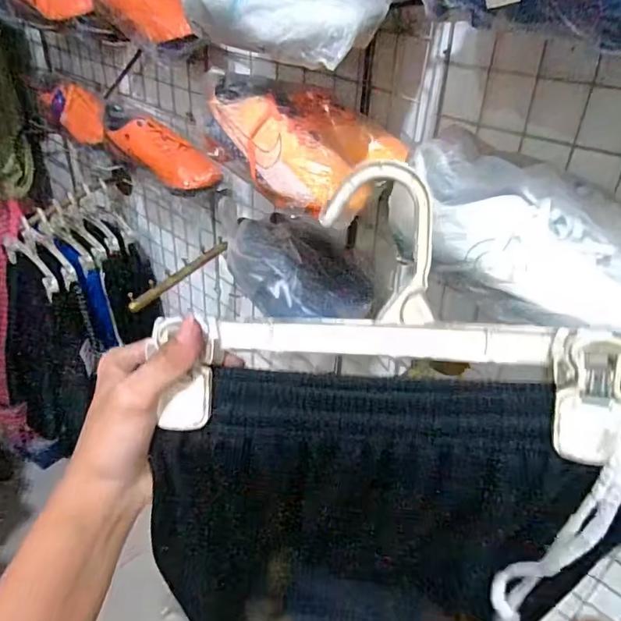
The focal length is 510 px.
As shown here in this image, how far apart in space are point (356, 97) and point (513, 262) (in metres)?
0.34

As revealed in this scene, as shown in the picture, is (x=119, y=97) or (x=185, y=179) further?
(x=119, y=97)

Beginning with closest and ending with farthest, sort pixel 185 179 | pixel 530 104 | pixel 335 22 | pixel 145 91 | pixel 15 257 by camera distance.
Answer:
pixel 335 22, pixel 530 104, pixel 185 179, pixel 145 91, pixel 15 257

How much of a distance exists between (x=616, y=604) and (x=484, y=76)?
2.165 ft

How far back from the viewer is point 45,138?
1356 millimetres

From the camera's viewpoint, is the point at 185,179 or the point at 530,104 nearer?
the point at 530,104

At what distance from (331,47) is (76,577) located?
412 mm

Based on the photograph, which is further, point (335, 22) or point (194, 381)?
point (335, 22)

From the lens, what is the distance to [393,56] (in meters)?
0.57

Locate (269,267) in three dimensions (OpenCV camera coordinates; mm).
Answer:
(-53, -55, 658)

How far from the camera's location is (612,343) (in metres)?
0.23

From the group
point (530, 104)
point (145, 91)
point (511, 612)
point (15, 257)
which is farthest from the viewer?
point (15, 257)

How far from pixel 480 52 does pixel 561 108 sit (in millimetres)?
102

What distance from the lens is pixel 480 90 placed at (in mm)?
528

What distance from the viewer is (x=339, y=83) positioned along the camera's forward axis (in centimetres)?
64.6

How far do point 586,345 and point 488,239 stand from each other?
18.6cm

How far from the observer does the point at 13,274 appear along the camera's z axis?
114.6 cm

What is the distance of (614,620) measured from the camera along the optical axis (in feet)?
2.14

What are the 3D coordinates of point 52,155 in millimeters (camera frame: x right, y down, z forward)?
(-704, -423, 1389)

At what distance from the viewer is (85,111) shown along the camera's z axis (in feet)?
3.23

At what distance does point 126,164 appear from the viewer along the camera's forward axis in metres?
0.88

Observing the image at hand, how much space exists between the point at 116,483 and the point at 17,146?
1.30 m

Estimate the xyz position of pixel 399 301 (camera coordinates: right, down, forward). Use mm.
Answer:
(47, -5, 266)
